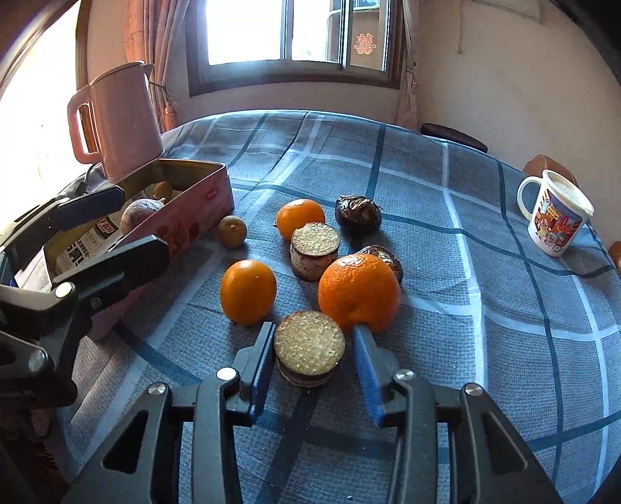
Q: Let me know the depth of the blue checked tablecloth located at x=484, y=349. Answer in a sentence.
A: That's 123 mm.
Q: Let me know the depth of the reddish round fruit located at x=140, y=213. Answer in a sentence.
A: That's 156 mm.
Q: Let me know the depth of the surface at x=344, y=407. Answer in a sentence.
A: That's 111 mm.
Q: Let me know the depth of the small round cake located at x=314, y=248. Answer in a sentence.
A: That's 157 mm.
Q: Let me know the depth of the metal tin located at x=186, y=217. Answer in a sentence.
A: That's 182 mm.
Q: Let me know the depth of the kiwi located at x=232, y=231. Answer in a sentence.
A: That's 183 mm.
Q: Does the gap between the lens and the surface at x=281, y=214 exceed 460 mm?
A: No
Q: What's the z-distance of the surface at x=245, y=161 from the camera? Tell me briefly.
A: About 322 mm from the camera.
